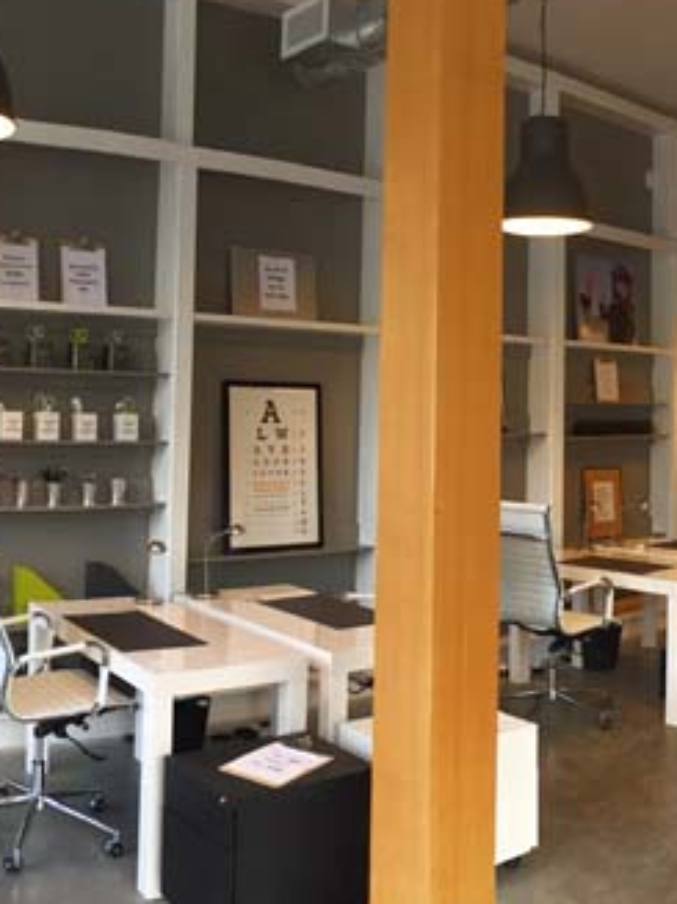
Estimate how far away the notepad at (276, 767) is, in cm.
340.2
